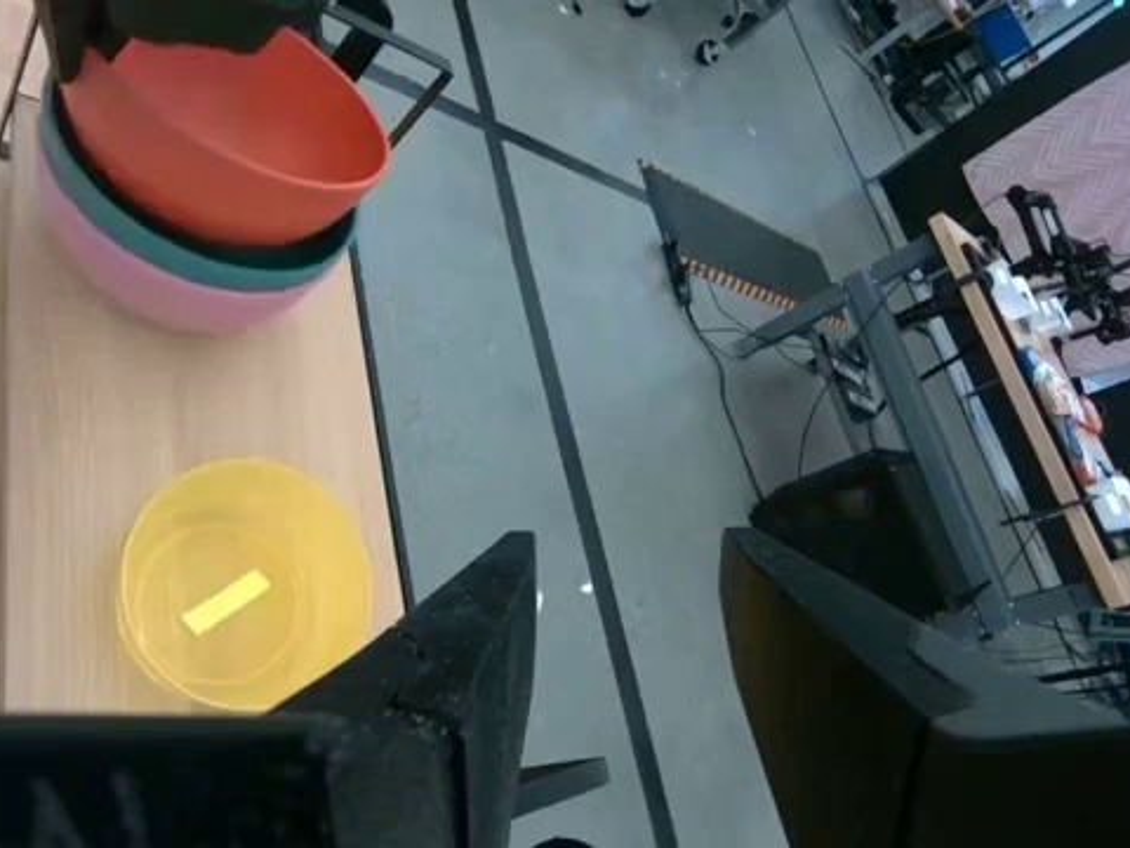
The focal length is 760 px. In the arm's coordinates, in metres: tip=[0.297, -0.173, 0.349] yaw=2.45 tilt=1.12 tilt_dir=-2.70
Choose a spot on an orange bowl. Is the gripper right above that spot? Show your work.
Orange bowl: at (227, 156)
Spot straight below the gripper: (47, 805)
Error right in the picture: about -0.048 m, after correcting for the viewing angle (in raw pixels, the point is right of the landing spot)
Error up in the picture: about 0.211 m
Picture right, in the arm's axes = (cos(yaw), sin(yaw)) = (cos(2.45), sin(2.45)) = (-0.770, 0.638)
Picture up, in the arm's axes = (-sin(yaw), cos(yaw)) = (-0.638, -0.770)
Move = error right * picture right + error up * picture up = -0.048 * (-0.770, 0.638) + 0.211 * (-0.638, -0.770) = (-0.098, -0.193) m
Goal = tip + move = (0.297, -0.173) + (-0.098, -0.193) = (0.199, -0.366) m
Distance to move = sqrt((-0.098)^2 + (-0.193)^2) = 0.216 m
Lined up (within 0.02 m)? 0.216 >= 0.02, so no
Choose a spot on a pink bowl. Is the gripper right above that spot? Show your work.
Pink bowl: at (180, 305)
Spot straight below the gripper: (47, 805)
Error right in the picture: about -0.034 m, after correcting for the viewing angle (in raw pixels, the point is right of the landing spot)
Error up in the picture: about 0.202 m
Picture right, in the arm's axes = (cos(yaw), sin(yaw)) = (cos(2.45), sin(2.45)) = (-0.770, 0.638)
Picture up, in the arm's axes = (-sin(yaw), cos(yaw)) = (-0.638, -0.770)
Move = error right * picture right + error up * picture up = -0.034 * (-0.770, 0.638) + 0.202 * (-0.638, -0.770) = (-0.103, -0.177) m
Goal = tip + move = (0.297, -0.173) + (-0.103, -0.177) = (0.194, -0.350) m
Distance to move = sqrt((-0.103)^2 + (-0.177)^2) = 0.205 m
Lined up (within 0.02 m)? 0.205 >= 0.02, so no
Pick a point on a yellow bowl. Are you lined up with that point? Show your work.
Yellow bowl: at (243, 613)
Spot straight below the gripper: (47, 805)
Error right in the picture: about 0.051 m
Error up in the picture: about 0.089 m
Picture right, in the arm's axes = (cos(yaw), sin(yaw)) = (cos(2.45), sin(2.45)) = (-0.770, 0.638)
Picture up, in the arm's axes = (-sin(yaw), cos(yaw)) = (-0.638, -0.770)
Move = error right * picture right + error up * picture up = 0.051 * (-0.770, 0.638) + 0.089 * (-0.638, -0.770) = (-0.096, -0.036) m
Goal = tip + move = (0.297, -0.173) + (-0.096, -0.036) = (0.201, -0.209) m
Distance to move = sqrt((-0.096)^2 + (-0.036)^2) = 0.103 m
Lined up (within 0.02 m)? 0.103 >= 0.02, so no
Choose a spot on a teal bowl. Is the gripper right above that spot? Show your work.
Teal bowl: at (236, 269)
Spot straight below the gripper: (47, 805)
Error right in the picture: about -0.021 m, after correcting for the viewing angle (in raw pixels, the point is right of the landing spot)
Error up in the picture: about 0.206 m
Picture right, in the arm's axes = (cos(yaw), sin(yaw)) = (cos(2.45), sin(2.45)) = (-0.770, 0.638)
Picture up, in the arm's axes = (-sin(yaw), cos(yaw)) = (-0.638, -0.770)
Move = error right * picture right + error up * picture up = -0.021 * (-0.770, 0.638) + 0.206 * (-0.638, -0.770) = (-0.115, -0.172) m
Goal = tip + move = (0.297, -0.173) + (-0.115, -0.172) = (0.182, -0.345) m
Distance to move = sqrt((-0.115)^2 + (-0.172)^2) = 0.207 m
Lined up (within 0.02 m)? 0.207 >= 0.02, so no
